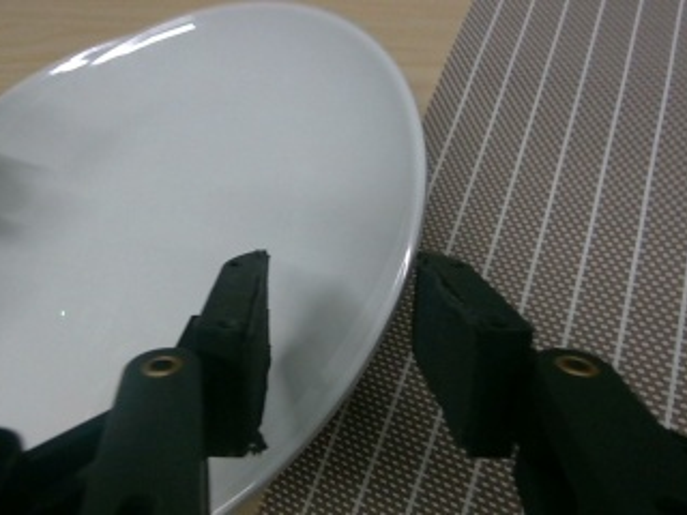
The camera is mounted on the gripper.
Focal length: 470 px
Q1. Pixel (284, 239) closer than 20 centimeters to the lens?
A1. Yes.

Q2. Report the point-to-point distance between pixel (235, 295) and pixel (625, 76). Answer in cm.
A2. 16.9 centimeters.

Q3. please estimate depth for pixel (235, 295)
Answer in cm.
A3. 7.9 centimeters.

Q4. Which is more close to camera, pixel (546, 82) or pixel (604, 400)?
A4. Pixel (604, 400).

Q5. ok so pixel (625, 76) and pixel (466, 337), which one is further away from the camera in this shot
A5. Pixel (625, 76).

